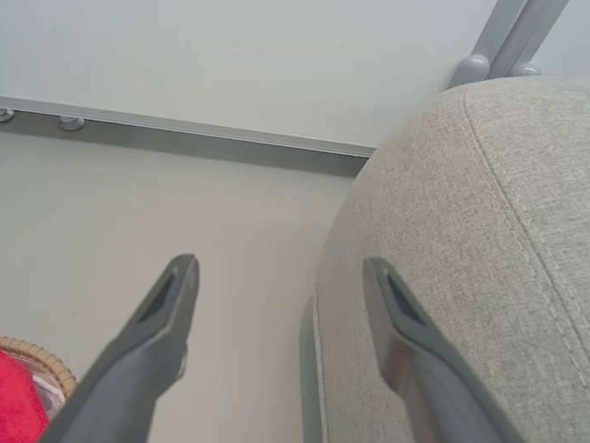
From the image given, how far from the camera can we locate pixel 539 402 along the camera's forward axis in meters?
0.15

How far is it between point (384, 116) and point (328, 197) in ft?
0.47

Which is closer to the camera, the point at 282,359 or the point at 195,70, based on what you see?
the point at 282,359

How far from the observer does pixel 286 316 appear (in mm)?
501

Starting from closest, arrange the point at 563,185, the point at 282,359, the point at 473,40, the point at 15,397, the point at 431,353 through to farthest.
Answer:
the point at 431,353
the point at 563,185
the point at 15,397
the point at 282,359
the point at 473,40

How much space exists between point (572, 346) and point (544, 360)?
0.01 m

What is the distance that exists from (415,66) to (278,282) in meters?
0.32

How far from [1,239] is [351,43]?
1.645 ft

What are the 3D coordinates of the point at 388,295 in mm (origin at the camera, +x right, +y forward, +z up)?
(20, 92, -16)

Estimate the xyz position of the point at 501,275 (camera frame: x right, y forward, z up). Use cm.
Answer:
(8.8, 18.2, -2.3)

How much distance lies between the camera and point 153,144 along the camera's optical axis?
659 mm

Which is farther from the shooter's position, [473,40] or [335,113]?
[335,113]

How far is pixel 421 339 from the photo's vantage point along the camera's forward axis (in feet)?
0.26

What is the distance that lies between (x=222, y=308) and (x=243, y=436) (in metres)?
0.15

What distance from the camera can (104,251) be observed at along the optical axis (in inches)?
20.15

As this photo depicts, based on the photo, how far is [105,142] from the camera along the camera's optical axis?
2.113ft

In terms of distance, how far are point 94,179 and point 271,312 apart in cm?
33.0

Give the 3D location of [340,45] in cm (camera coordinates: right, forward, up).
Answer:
(5.5, 51.2, 21.4)

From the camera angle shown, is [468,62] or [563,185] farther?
[468,62]

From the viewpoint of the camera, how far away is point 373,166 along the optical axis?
310 millimetres

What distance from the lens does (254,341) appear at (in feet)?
1.54

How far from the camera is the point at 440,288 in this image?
201 millimetres

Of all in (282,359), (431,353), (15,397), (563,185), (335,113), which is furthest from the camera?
(335,113)
